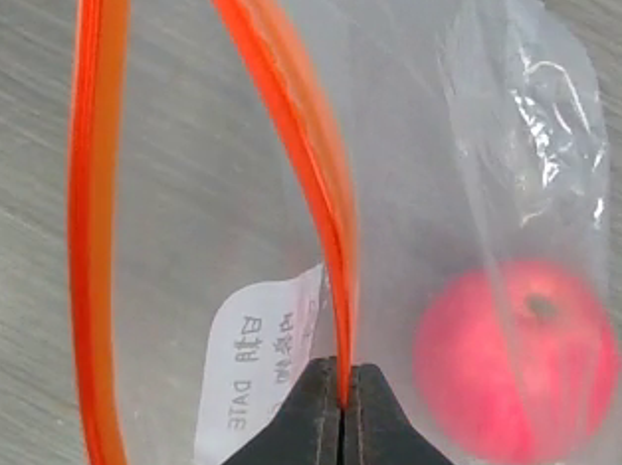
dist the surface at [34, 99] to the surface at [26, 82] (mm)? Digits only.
9
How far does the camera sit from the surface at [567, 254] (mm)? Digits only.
351
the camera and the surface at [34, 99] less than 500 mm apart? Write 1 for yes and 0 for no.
1
